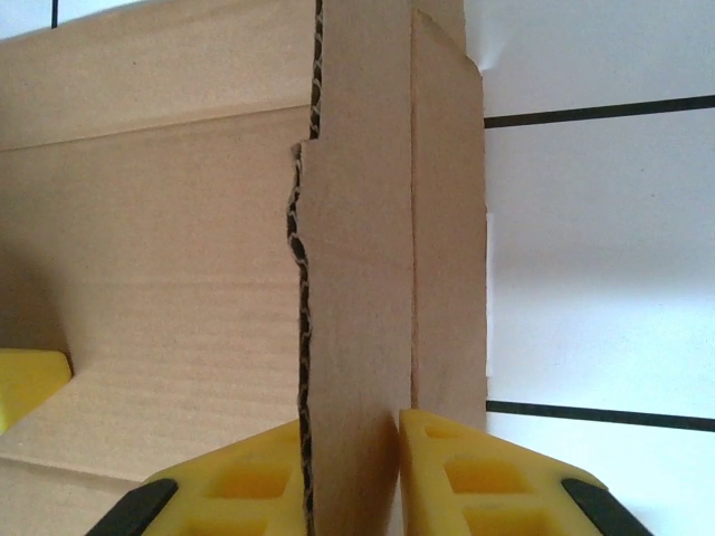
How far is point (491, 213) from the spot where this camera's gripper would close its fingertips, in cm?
9.5

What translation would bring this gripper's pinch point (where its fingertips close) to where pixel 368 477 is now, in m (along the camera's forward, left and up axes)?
(-0.018, 0.000, -0.001)

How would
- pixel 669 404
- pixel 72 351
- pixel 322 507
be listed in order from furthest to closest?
1. pixel 72 351
2. pixel 669 404
3. pixel 322 507

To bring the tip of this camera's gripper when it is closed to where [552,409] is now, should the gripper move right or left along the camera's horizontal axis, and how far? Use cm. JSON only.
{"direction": "right", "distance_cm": 6.3}

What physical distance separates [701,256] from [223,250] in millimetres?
172

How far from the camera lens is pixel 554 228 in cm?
14.9

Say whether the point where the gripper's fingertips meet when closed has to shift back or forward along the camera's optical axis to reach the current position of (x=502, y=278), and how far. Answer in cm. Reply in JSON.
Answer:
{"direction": "forward", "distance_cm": 6.0}

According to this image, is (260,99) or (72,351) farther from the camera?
(72,351)

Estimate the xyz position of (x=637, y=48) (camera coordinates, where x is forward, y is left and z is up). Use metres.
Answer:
(0.142, -0.091, 0.073)

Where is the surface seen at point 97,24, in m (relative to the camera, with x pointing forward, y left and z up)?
(0.215, 0.127, 0.122)

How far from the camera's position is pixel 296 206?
6.3 cm

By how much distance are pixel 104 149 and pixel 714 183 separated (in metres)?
0.246

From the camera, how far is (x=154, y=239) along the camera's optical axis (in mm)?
200

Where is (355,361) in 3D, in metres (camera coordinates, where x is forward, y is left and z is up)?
(0.074, 0.000, -0.015)

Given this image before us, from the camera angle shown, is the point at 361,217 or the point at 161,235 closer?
the point at 361,217

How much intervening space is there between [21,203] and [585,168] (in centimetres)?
26.3

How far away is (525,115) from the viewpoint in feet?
0.500

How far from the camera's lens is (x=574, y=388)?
145 mm

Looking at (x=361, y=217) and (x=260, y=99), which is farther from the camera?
(x=260, y=99)

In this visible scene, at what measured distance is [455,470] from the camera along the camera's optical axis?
0.070 meters

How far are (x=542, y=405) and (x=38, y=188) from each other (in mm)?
254

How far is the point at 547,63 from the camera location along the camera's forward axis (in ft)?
0.494

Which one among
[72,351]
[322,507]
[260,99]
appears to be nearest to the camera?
[322,507]

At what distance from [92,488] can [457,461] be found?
20.9 cm

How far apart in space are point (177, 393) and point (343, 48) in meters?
0.168

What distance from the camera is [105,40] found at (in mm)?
213

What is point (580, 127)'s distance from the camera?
147 mm
